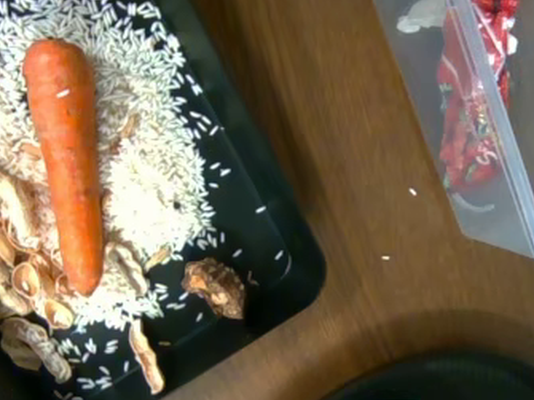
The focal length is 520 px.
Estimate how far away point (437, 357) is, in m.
0.383
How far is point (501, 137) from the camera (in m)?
0.264
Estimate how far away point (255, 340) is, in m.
0.343
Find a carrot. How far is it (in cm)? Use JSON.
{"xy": [58, 69], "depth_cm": 25.0}
